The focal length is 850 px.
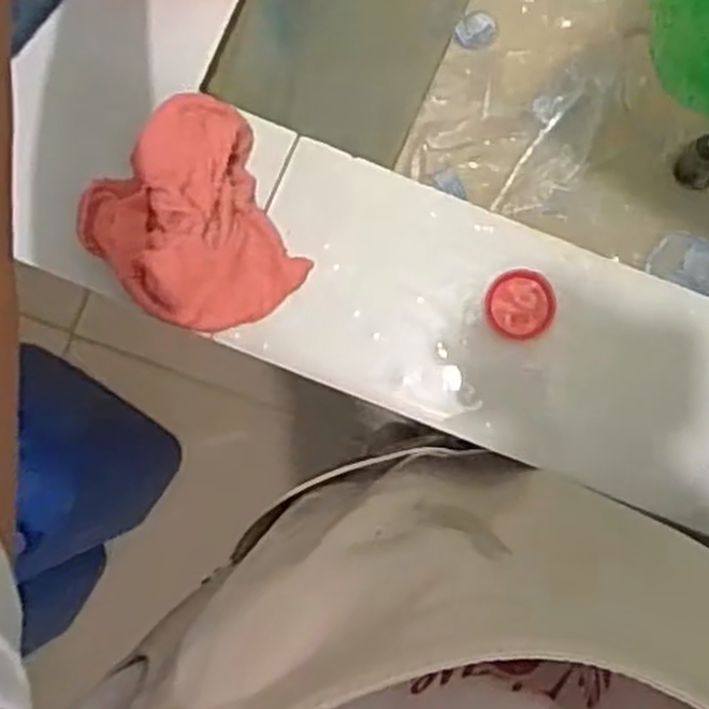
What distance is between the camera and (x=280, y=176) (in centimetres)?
50.7

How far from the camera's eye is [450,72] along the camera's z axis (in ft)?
2.985

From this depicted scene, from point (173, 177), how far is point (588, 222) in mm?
531

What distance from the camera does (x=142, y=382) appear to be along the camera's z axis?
55.61 inches

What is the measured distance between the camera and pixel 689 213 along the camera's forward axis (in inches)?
33.74

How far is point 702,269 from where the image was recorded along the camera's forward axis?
2.765 feet

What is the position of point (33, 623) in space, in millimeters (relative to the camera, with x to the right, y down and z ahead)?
(-408, 351, 1291)

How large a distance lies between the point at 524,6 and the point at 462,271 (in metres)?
0.529

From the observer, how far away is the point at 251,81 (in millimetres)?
571

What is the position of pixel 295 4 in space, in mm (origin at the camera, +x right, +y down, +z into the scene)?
(-36, -240, 578)

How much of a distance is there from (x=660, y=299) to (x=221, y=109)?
0.897 feet

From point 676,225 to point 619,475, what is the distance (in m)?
0.486

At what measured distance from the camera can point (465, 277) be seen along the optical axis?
49.0cm

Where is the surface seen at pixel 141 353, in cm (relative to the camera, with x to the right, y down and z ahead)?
(-31.0, -1.0, 141.0)

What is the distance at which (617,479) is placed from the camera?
0.471 meters

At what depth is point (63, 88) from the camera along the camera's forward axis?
52.4cm
